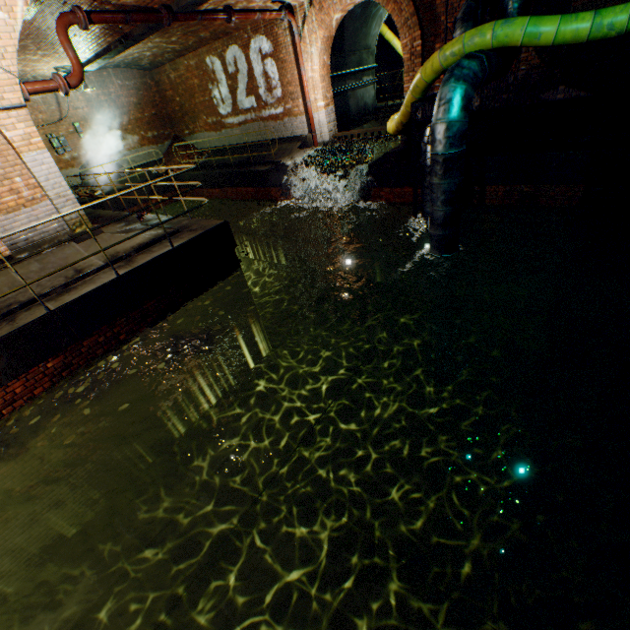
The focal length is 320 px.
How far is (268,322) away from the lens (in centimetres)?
1274

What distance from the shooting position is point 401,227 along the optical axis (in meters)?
10.3

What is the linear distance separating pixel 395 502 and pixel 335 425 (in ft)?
7.65

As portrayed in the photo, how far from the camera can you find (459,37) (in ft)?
19.8

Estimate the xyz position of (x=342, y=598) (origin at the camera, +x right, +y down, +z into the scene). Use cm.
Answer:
(49, 518, 575)

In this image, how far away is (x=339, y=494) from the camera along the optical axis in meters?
7.06

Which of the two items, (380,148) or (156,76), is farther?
(156,76)

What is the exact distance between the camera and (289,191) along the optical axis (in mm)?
12219

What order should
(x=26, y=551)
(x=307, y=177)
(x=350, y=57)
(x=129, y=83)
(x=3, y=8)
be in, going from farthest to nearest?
(x=129, y=83) → (x=350, y=57) → (x=307, y=177) → (x=26, y=551) → (x=3, y=8)

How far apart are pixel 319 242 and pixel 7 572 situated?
39.2ft

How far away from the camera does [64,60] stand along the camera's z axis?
1066 centimetres

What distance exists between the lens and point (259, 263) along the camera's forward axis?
15.9 meters

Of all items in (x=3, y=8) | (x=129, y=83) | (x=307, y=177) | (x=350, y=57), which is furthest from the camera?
(x=129, y=83)

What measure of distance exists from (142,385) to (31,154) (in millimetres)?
5135

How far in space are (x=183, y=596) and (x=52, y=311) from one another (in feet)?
19.4

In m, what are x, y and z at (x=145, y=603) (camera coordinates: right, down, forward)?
(-3.25, 5.54, 6.04)

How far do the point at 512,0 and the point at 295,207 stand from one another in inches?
315

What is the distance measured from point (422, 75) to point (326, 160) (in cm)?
527

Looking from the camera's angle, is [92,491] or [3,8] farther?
[92,491]

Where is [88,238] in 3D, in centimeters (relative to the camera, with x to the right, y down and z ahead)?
(-521, -175, 723)

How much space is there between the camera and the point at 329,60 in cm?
1144

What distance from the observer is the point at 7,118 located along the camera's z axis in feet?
19.2
